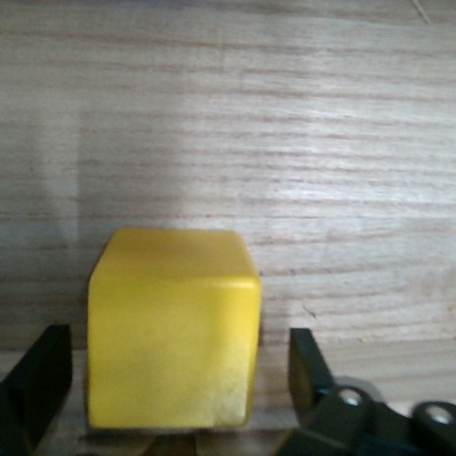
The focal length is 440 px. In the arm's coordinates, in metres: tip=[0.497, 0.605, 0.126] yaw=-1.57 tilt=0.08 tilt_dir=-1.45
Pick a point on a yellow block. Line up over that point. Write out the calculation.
Yellow block: at (170, 324)
Going straight down, the gripper lands at: (183, 344)
Offset right in the image: about -0.004 m
Offset up in the image: about 0.023 m
Image right, in the arm's axes = (cos(yaw), sin(yaw)) = (cos(-1.57), sin(-1.57)) = (0.001, -1.000)
Image up, in the arm's axes = (-sin(yaw), cos(yaw)) = (1.000, 0.001)
Move = offset right * image right + offset up * image up = -0.004 * (0.001, -1.000) + 0.023 * (1.000, 0.001) = (0.023, 0.004) m
New position = tip + move = (0.497, 0.605) + (0.023, 0.004) = (0.520, 0.609) m
Length of the move = sqrt(0.023^2 + 0.004^2) = 0.023 m
Lined up to begin with (within 0.02 m)? 0.023 >= 0.02, so no
